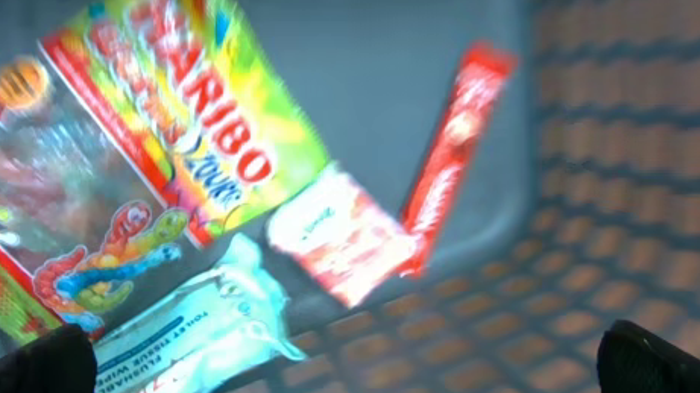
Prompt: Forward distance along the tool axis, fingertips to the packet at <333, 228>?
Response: 18.1 cm

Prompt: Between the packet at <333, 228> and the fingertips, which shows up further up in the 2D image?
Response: The packet at <333, 228>

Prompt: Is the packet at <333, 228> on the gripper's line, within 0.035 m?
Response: No

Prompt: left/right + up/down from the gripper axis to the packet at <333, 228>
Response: 1.0 cm to the left, 8.5 cm down

